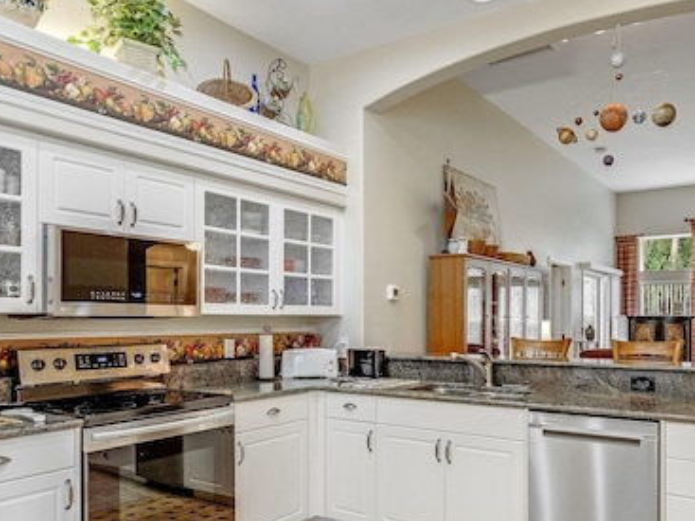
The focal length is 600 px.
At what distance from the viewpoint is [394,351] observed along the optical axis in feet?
15.0

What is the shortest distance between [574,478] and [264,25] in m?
3.42

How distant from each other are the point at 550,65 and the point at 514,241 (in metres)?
2.08

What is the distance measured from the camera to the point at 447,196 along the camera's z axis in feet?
16.9

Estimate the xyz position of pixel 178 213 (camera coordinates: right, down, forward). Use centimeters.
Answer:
(-90, -25, 345)

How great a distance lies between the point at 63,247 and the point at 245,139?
1331mm

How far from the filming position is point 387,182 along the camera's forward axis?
4.61 meters

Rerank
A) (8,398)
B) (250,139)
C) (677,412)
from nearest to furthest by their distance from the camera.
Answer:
(677,412) → (8,398) → (250,139)

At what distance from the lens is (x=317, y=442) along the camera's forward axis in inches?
140

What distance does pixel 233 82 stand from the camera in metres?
3.90

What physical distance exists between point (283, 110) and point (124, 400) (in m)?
2.40

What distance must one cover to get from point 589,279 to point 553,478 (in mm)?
6134

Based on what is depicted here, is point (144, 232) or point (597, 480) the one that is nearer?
point (597, 480)

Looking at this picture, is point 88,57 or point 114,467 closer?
point 114,467

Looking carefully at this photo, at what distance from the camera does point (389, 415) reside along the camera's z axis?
3.28 m

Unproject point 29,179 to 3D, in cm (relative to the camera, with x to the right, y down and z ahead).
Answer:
(-137, -34, 287)

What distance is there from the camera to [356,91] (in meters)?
4.50

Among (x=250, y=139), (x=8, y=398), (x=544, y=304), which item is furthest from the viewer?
(x=544, y=304)

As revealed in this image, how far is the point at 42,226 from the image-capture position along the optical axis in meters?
2.87

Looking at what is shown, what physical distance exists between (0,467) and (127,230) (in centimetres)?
128

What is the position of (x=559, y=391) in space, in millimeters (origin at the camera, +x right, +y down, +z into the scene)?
(1219, 748, 3248)

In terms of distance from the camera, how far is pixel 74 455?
2.51 meters

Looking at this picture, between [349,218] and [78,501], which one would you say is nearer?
[78,501]
